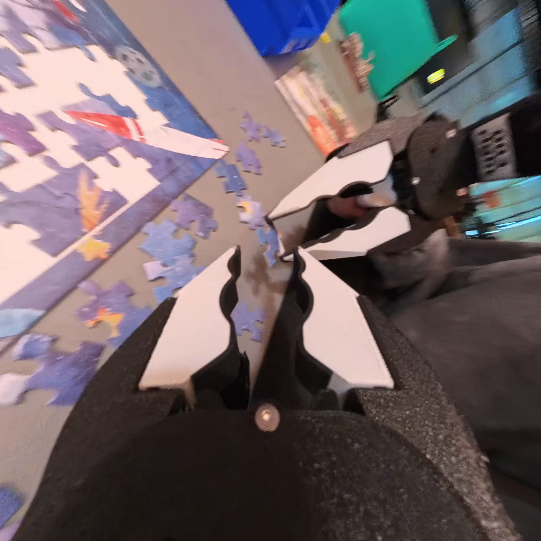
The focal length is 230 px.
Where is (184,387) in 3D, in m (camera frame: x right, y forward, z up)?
(-0.024, 0.062, -0.032)

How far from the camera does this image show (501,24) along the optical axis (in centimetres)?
404.0

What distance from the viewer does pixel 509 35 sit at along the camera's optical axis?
406.1 cm

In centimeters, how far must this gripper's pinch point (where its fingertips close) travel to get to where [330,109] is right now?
51.8

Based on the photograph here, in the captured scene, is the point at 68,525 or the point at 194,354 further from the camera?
the point at 194,354

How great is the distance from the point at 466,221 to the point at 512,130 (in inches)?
215.36

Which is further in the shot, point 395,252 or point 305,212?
point 305,212

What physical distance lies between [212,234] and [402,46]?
4.456ft

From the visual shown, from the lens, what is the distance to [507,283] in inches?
9.91

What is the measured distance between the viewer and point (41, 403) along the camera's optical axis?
97 millimetres

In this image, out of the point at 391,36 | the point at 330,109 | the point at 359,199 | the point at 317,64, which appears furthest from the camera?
the point at 391,36

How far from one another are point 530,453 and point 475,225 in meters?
5.667

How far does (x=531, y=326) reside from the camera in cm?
21.0

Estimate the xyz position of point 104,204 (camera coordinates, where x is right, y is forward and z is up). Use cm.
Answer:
(-10.0, 13.7, 3.9)

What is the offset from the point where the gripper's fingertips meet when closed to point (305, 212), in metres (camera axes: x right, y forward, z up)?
(0.048, 0.152, 0.063)

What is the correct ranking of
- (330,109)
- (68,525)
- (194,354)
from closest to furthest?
(68,525)
(194,354)
(330,109)

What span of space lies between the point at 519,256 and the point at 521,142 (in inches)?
9.70

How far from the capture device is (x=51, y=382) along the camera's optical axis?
101 millimetres

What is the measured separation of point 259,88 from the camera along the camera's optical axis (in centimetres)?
31.6

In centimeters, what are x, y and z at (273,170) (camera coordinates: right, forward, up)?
(0.4, 28.0, 12.3)

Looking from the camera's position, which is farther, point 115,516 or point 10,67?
point 10,67

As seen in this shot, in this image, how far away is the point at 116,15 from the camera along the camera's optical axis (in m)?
0.182

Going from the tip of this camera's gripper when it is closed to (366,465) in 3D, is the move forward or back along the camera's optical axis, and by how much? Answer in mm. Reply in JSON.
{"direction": "back", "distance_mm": 108}

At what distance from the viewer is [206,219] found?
7.35 inches

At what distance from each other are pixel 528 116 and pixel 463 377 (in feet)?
0.678

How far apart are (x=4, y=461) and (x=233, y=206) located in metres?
0.195

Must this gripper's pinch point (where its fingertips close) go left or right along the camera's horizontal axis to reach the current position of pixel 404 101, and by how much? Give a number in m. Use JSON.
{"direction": "right", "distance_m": 2.941}
